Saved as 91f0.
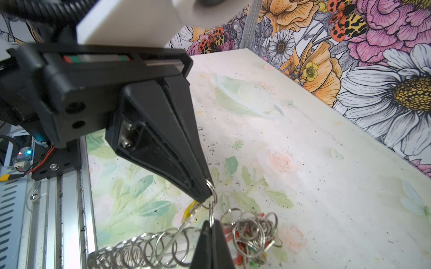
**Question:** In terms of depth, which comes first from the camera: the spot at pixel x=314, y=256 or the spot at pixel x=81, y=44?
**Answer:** the spot at pixel x=81, y=44

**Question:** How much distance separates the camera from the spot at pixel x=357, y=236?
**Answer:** approx. 11.0 inches

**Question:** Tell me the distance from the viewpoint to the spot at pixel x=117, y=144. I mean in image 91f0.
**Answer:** approx. 4.2 inches

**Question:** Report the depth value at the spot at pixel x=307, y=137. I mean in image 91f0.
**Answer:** approx. 16.6 inches

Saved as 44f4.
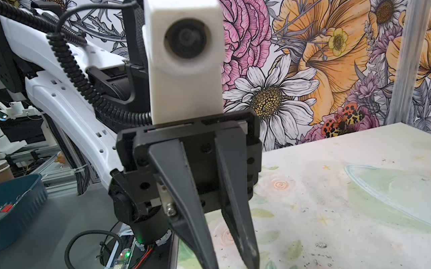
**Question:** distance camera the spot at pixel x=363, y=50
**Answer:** approx. 26.0 inches

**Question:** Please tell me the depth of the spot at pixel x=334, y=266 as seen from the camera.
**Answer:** approx. 11.7 inches

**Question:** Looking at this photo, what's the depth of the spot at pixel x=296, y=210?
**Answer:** approx. 16.6 inches

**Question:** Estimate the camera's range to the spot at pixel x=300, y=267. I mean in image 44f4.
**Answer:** approx. 12.2 inches

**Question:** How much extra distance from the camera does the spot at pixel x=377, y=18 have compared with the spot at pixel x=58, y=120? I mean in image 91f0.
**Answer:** approx. 12.9 inches

